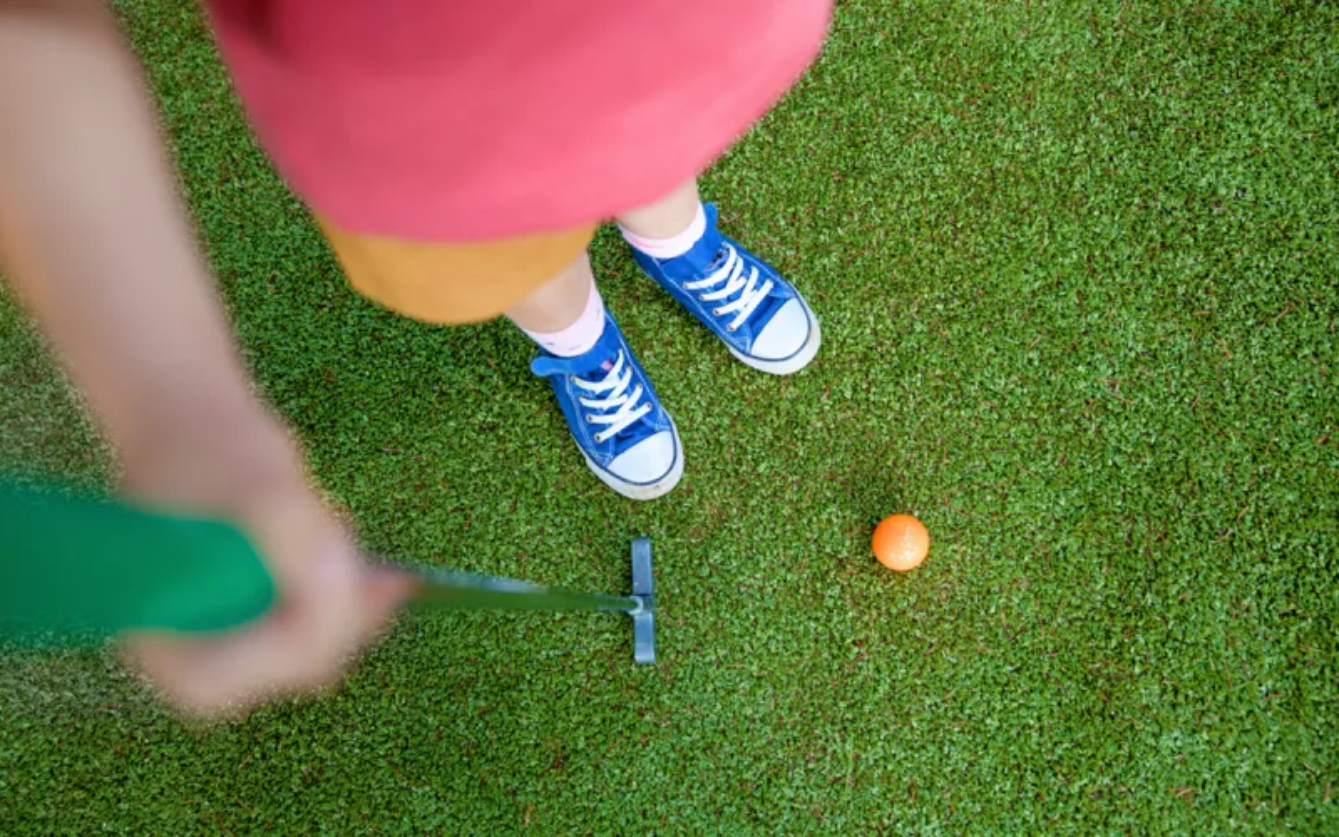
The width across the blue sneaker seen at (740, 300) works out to 67 millimetres.
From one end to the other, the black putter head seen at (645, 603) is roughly 95 millimetres.
